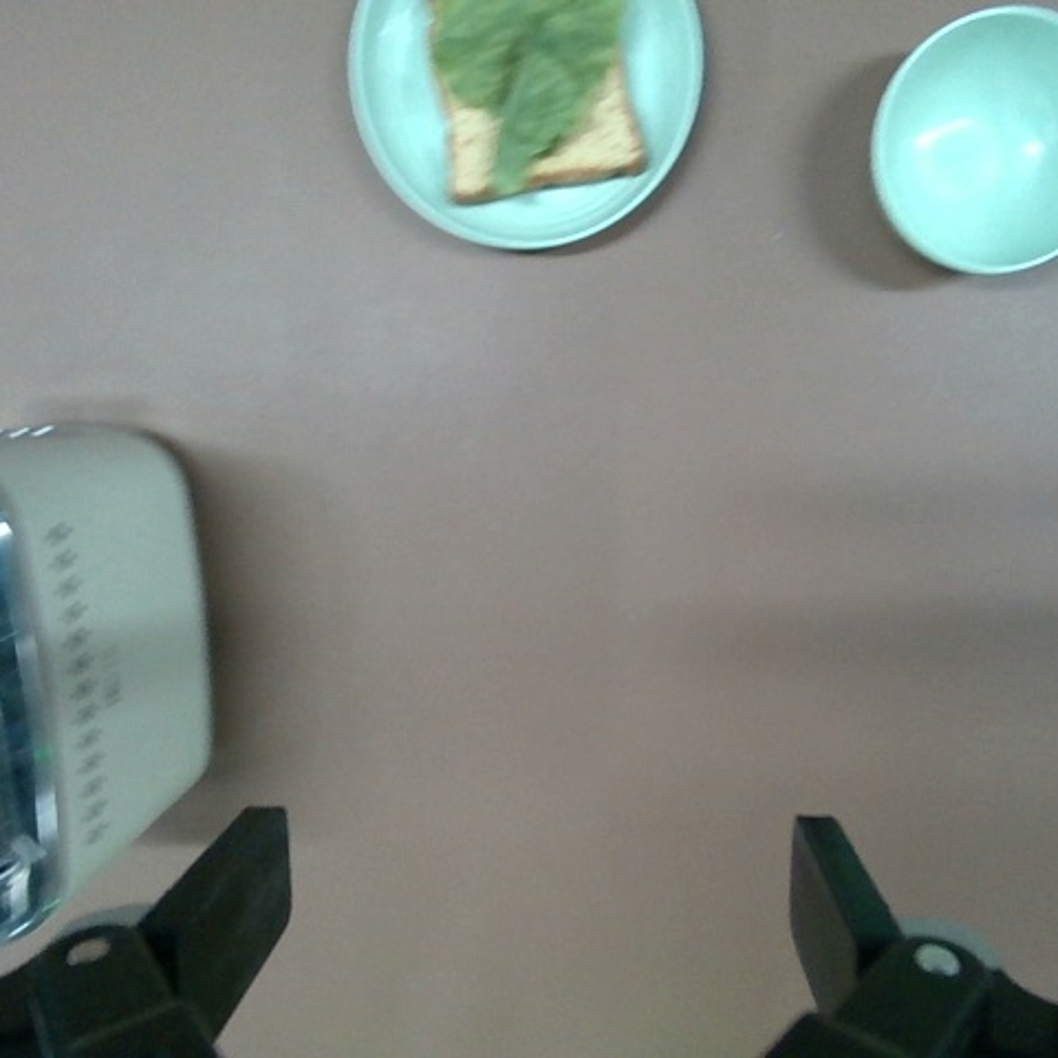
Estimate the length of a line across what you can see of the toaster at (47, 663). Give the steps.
True size ≈ 25.5 cm
Opposite edges: (47, 426), (47, 915)
Apparent size = 915 − 426 = 489 px
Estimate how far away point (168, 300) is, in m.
0.535
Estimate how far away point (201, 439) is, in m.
0.549
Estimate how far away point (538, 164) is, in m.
0.490
